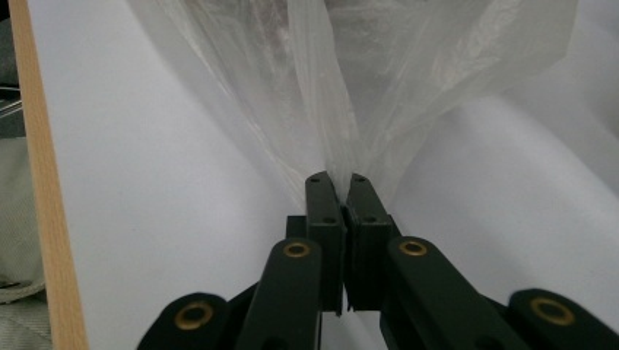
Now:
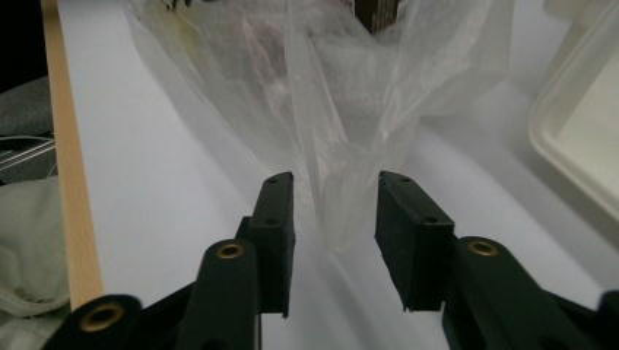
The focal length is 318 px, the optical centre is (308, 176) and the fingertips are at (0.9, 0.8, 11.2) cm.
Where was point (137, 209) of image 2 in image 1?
[117, 185]
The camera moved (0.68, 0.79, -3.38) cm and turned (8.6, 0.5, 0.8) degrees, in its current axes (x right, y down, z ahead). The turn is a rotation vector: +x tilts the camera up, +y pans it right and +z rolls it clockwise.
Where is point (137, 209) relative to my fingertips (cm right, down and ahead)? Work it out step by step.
Match in image 1: (117, 185)
Lens distortion: small
With the camera's turn undone = (117, 185) rotated by (-8.6, -0.5, -0.8) degrees = (111, 236)
Parallax in y = 236 - 209 = 27 px
Pixels from centre = 236 - 176 = 60 px
Depth = (focal length · move down - pixels from centre · move ahead) / parallax = (318 · 0.79 - 60 · (-3.38)) / 27 = (251.22 - (-202.8)) / 27 = 454.02 / 27 = 16.8 cm
Right of the camera = (x - centre x) · depth / focal length = (137 - 308) · 16.8 / 318 = -9.0 cm
Down from the camera = (y - centre y) · depth / focal length = (209 - 176) · 16.8 / 318 = 1.7 cm
From the fingertips = (right, down, depth) - fingertips = (-9.0, 1.7, 16.8) - (0.9, 0.8, 11.2) = (-9.9, 0.9, 5.6) cm
If I closed now, would that point be between the fingertips? no
